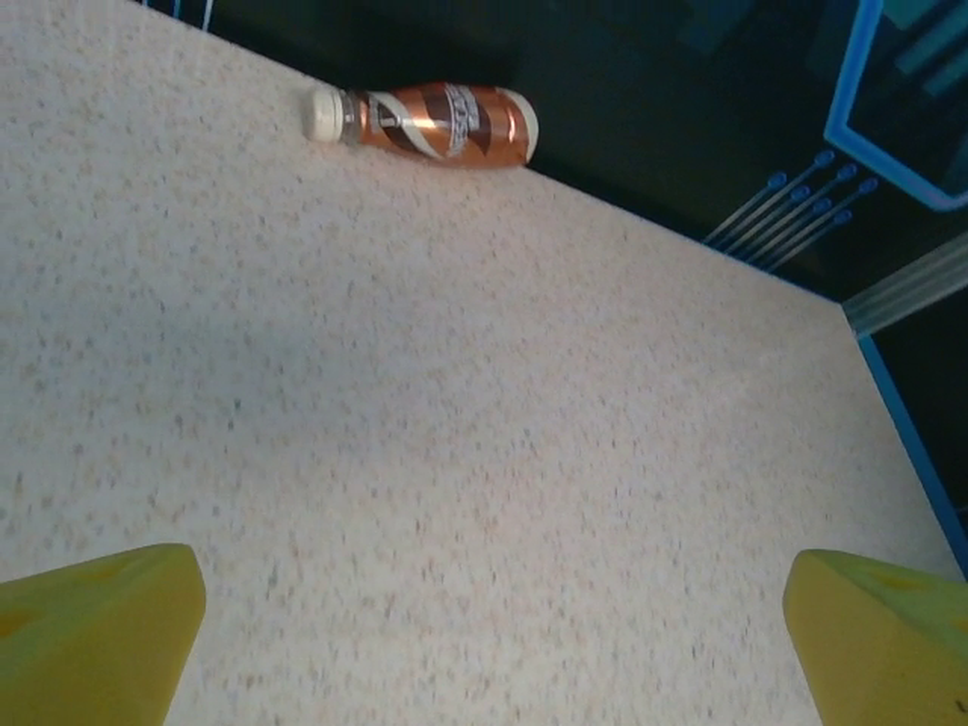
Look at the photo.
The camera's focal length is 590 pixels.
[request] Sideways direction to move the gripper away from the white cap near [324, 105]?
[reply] right
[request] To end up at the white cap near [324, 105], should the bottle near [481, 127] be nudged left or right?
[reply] left
